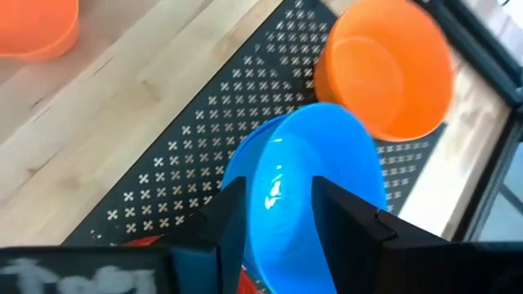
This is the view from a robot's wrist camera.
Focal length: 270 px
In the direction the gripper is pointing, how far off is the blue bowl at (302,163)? About 9.1 centimetres, forward only.
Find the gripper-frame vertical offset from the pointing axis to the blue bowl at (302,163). You'd move 2.9 centimetres down.
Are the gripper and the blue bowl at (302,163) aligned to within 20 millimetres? no
